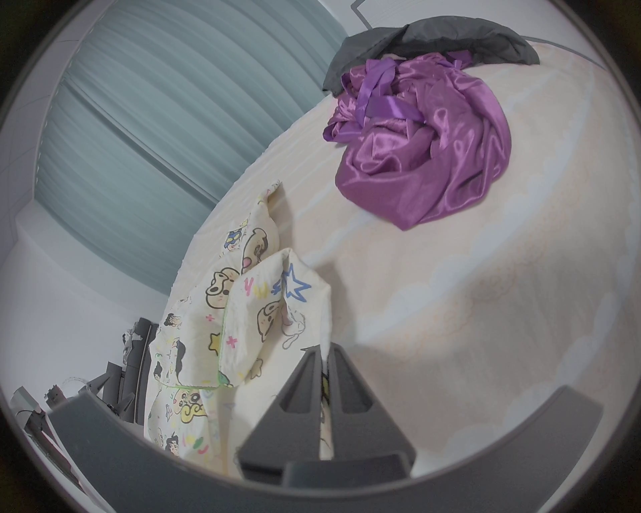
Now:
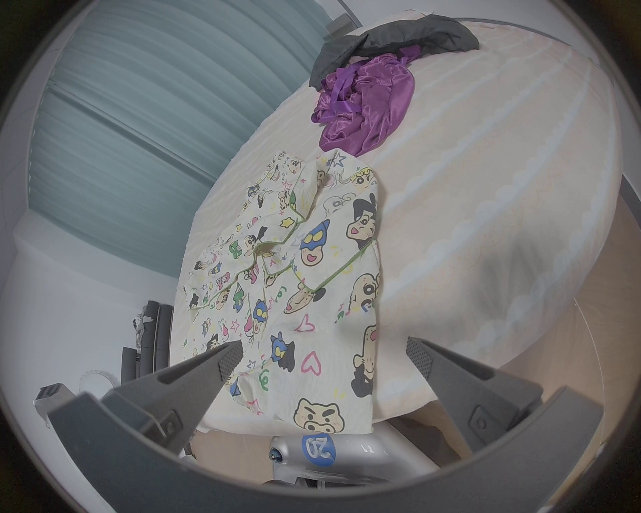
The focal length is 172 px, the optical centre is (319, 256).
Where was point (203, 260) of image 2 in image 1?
[176, 312]
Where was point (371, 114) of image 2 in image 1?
[451, 127]
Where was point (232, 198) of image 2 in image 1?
[218, 236]
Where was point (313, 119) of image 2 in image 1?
[327, 136]
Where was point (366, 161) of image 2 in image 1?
[455, 243]
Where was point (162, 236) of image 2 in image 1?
[160, 254]
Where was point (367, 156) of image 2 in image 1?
[454, 227]
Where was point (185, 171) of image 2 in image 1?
[187, 190]
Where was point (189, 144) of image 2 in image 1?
[193, 161]
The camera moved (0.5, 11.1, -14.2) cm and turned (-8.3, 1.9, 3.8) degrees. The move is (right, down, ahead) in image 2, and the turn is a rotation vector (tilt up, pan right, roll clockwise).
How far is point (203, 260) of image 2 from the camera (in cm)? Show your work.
Same point in image 1: (176, 312)
Lens distortion: too large to triangulate
Depth: about 52.5 cm
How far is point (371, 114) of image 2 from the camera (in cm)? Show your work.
Same point in image 1: (451, 127)
Lens distortion: too large to triangulate
Depth: about 21.5 cm
